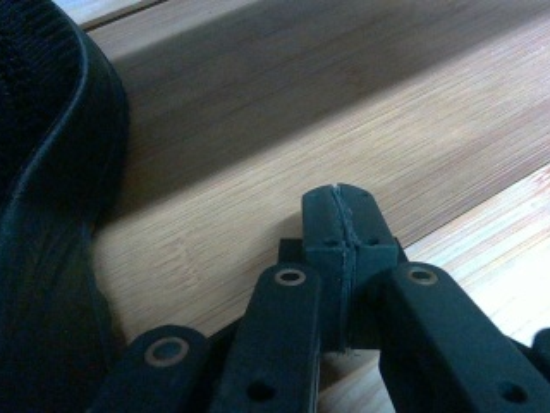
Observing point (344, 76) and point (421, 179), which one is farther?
point (344, 76)

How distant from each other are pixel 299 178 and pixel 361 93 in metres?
0.047

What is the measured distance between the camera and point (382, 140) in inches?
5.29

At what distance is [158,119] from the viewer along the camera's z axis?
0.524 feet

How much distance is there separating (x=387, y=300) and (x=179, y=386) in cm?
4.0

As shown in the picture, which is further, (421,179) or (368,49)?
(368,49)

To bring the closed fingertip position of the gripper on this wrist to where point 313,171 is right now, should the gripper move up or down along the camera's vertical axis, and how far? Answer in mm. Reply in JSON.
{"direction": "up", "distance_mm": 20}

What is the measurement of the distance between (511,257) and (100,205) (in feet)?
0.446

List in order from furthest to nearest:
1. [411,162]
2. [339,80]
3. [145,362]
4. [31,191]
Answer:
1. [339,80]
2. [411,162]
3. [31,191]
4. [145,362]

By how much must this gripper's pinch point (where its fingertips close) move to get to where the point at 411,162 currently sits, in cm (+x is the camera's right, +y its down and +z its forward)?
(3.1, -2.3, 1.4)

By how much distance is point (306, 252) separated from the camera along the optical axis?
7.7 centimetres

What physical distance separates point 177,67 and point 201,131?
1.77 inches

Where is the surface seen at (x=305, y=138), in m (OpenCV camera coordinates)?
(0.012, -0.026, 0.141)

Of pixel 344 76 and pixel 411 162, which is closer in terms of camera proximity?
pixel 411 162

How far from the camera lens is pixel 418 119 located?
136 millimetres

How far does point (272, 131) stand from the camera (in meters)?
0.145

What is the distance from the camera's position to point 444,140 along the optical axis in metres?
0.130

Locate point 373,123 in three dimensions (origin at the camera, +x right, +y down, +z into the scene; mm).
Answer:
(38, -32, 139)

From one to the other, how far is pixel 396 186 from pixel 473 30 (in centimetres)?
9.1

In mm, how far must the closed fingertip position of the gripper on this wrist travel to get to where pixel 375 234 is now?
35

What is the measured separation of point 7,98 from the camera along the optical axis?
11.7cm

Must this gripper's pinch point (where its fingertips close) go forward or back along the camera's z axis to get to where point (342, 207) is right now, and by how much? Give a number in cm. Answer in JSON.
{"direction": "back", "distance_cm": 2.2}

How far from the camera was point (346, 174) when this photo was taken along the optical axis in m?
0.129

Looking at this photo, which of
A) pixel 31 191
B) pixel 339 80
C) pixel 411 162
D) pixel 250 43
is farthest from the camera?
pixel 250 43

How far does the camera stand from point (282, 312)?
6.3 centimetres

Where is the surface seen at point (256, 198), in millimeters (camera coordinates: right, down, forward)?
(-6, -3, 130)
